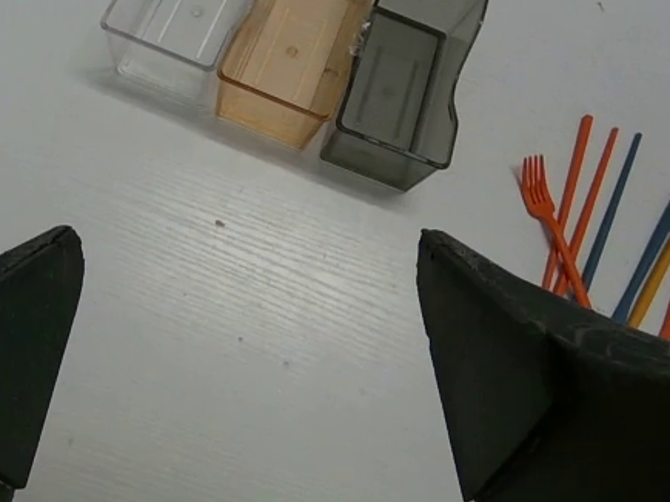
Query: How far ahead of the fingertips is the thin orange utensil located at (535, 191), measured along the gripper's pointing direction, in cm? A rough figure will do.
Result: Approximately 21 centimetres
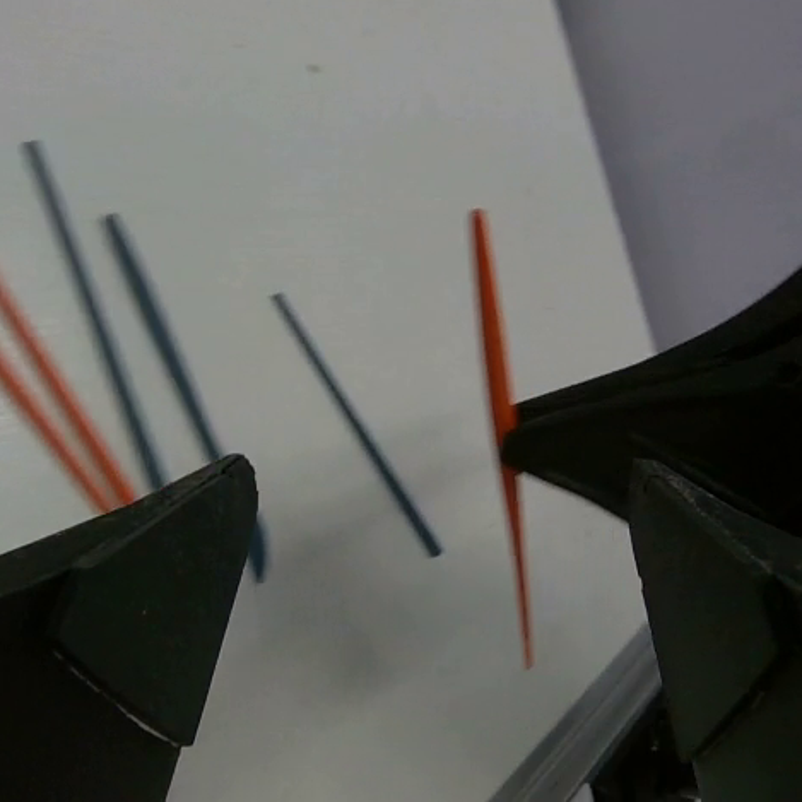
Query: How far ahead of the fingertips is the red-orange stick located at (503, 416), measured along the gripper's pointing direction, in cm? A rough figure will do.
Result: Approximately 4 centimetres
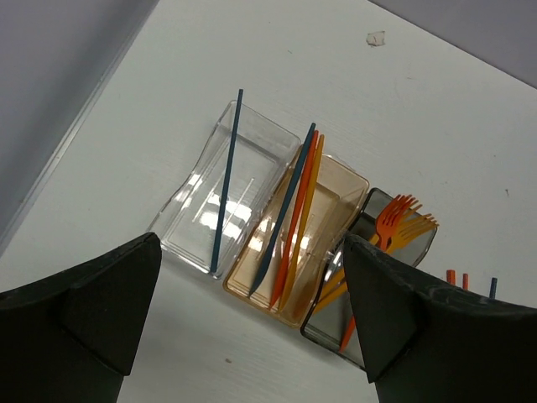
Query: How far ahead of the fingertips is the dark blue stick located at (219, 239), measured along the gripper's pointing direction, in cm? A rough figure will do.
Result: Approximately 12 centimetres
